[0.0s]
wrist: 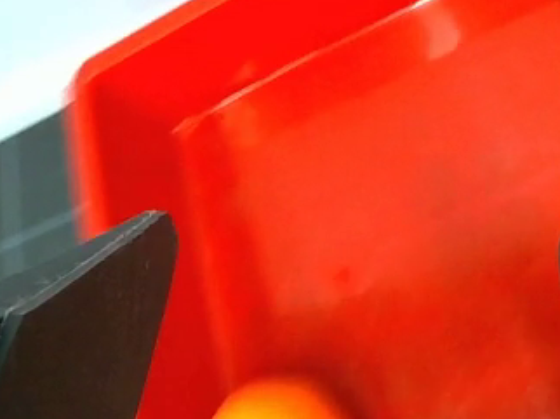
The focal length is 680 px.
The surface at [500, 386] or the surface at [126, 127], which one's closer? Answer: surface at [500, 386]
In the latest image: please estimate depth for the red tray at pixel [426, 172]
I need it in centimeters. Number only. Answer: 35.4
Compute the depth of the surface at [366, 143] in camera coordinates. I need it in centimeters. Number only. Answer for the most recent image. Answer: 37.5
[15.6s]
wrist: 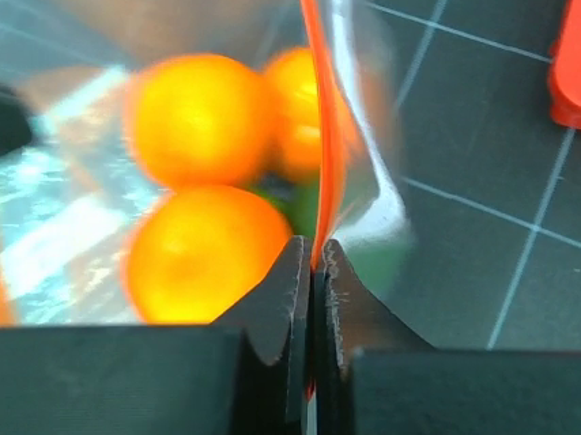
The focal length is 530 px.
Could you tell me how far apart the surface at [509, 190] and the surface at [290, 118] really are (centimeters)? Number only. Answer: 15.7
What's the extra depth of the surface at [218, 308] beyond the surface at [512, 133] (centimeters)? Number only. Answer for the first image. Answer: 6.3
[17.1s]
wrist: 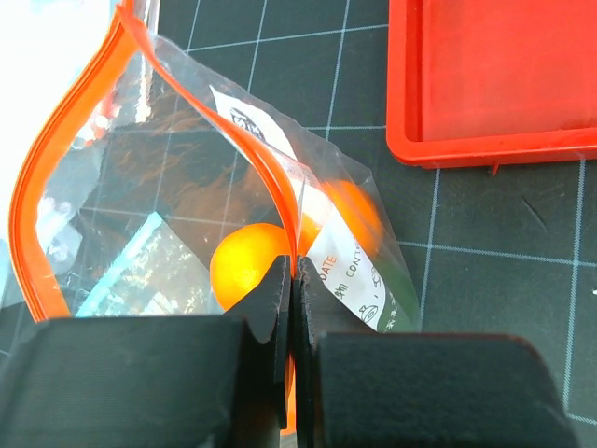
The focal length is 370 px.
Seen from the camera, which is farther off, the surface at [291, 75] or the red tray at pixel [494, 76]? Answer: surface at [291, 75]
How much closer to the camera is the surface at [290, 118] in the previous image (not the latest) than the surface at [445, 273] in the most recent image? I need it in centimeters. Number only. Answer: 4.5
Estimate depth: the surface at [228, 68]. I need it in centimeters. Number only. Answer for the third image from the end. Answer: 39.9
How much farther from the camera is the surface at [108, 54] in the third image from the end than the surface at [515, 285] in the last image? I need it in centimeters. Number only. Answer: 10.1
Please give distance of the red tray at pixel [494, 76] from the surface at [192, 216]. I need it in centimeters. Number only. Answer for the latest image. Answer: 32.8
